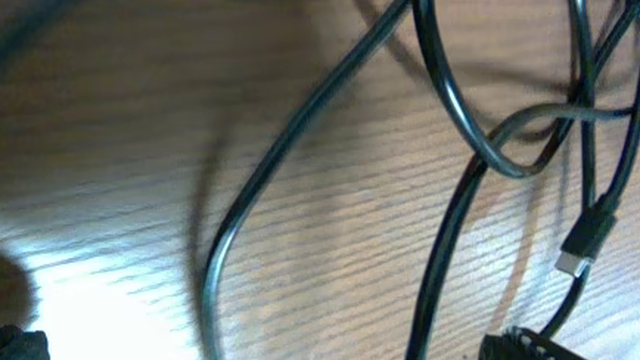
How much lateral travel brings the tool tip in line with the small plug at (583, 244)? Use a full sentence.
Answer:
Measured left/right from the fingertips, the small plug at (583, 244) sits 11.0 centimeters to the right.
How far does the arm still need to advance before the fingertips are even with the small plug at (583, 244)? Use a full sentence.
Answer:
Ignoring sideways offset, the small plug at (583, 244) is ahead of the fingertips along the approach axis by 6.8 centimeters.
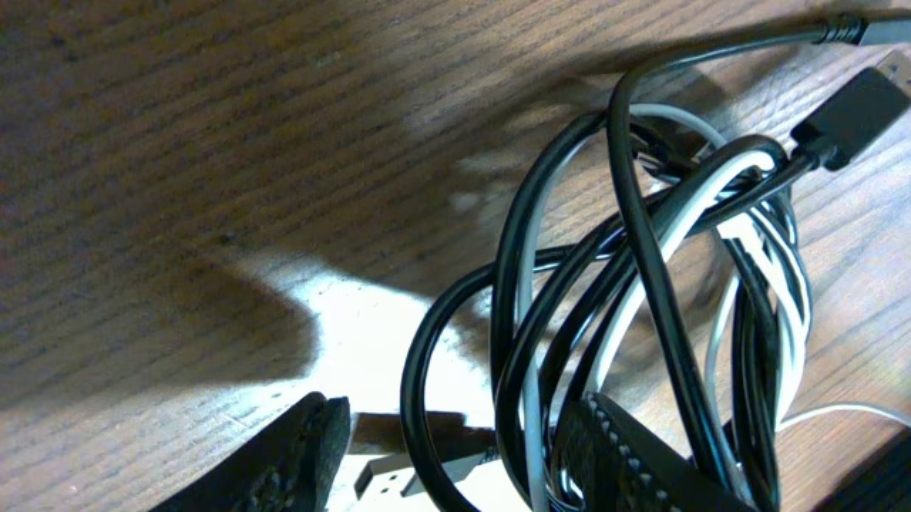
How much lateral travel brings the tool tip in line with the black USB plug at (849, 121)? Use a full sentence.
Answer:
Measured left/right from the fingertips, the black USB plug at (849, 121) sits 9.6 centimeters to the right.
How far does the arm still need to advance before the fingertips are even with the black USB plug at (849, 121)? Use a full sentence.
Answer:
Ignoring sideways offset, the black USB plug at (849, 121) is ahead of the fingertips along the approach axis by 4.4 centimeters.
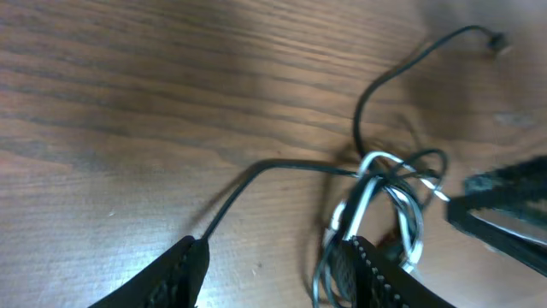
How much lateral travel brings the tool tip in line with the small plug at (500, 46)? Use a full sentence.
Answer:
Measured left/right from the fingertips, the small plug at (500, 46) sits 25.9 centimeters to the right.
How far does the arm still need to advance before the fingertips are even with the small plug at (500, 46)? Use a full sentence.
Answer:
Ignoring sideways offset, the small plug at (500, 46) is ahead of the fingertips along the approach axis by 26.9 centimeters.
